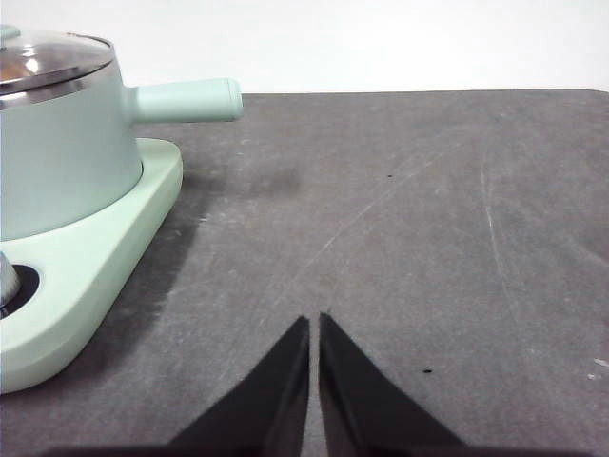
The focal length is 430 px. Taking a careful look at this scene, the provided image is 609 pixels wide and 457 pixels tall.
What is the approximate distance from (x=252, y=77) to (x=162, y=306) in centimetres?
48.8

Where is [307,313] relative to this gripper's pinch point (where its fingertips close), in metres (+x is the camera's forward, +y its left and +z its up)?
(0.163, 0.004, -0.028)

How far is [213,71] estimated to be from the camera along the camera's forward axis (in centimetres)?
68.2

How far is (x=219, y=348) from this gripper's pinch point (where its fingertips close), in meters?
0.158

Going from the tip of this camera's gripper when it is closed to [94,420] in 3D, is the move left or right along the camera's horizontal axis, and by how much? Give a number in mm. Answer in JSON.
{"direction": "left", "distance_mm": 115}

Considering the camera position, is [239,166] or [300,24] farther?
[300,24]

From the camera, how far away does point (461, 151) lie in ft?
1.628

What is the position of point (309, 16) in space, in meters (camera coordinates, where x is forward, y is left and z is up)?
(0.636, 0.004, 0.311)

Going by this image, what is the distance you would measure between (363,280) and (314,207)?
11.1 centimetres

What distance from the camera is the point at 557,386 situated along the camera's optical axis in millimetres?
238

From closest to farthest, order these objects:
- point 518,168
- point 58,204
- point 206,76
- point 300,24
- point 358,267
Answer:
1. point 58,204
2. point 358,267
3. point 518,168
4. point 300,24
5. point 206,76

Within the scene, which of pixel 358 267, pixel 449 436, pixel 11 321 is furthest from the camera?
pixel 358 267

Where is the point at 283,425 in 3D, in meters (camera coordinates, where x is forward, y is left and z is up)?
(0.078, 0.005, -0.036)

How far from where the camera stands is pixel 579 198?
405 mm

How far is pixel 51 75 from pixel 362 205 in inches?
10.17

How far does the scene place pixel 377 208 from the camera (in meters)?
0.396

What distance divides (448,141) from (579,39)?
0.321 meters

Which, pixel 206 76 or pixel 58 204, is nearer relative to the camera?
pixel 58 204

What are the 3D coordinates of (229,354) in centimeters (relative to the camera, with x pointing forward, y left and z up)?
(26.0, 5.0, -7.7)

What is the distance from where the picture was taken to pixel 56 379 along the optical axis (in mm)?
246

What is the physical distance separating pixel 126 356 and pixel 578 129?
0.570 meters

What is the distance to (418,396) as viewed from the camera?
234mm

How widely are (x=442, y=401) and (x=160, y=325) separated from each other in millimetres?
178

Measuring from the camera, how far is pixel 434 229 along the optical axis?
1.201 feet

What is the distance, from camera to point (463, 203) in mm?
401

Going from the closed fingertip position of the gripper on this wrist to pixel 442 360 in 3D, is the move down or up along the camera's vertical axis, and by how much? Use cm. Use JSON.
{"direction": "down", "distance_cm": 4.9}

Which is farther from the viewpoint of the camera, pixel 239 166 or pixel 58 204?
pixel 239 166
